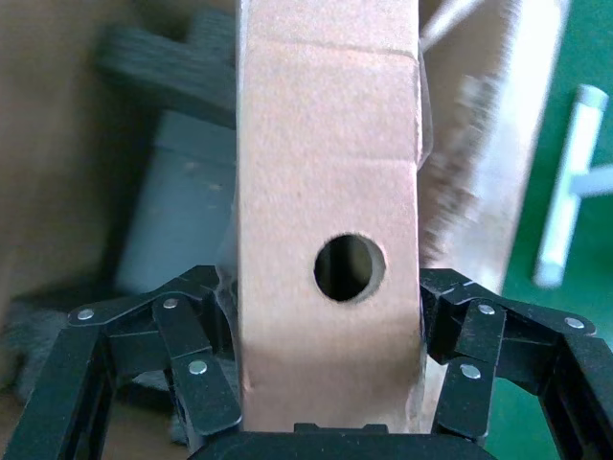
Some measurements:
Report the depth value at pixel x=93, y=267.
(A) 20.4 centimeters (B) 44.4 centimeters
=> B
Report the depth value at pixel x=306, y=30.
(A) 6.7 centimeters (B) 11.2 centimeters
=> B
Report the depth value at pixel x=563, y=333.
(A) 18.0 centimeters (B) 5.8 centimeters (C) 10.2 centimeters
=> C
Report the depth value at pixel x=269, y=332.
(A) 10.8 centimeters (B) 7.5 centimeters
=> A
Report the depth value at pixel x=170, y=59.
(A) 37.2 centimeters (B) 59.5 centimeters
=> A
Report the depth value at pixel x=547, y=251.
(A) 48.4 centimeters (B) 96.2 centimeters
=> A
